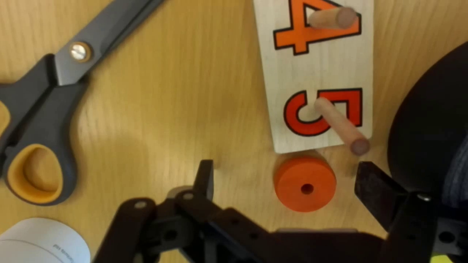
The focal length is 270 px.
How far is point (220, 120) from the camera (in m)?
0.15
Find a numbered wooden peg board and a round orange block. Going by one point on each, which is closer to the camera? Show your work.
Numbered wooden peg board: at (317, 62), depth: about 13.1 cm
Round orange block: at (304, 175), depth: about 15.6 cm
Depths: 13.1 < 15.6
Answer: numbered wooden peg board
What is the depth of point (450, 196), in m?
0.11
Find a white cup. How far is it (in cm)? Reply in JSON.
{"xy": [39, 241], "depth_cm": 16.5}
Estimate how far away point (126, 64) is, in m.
0.14
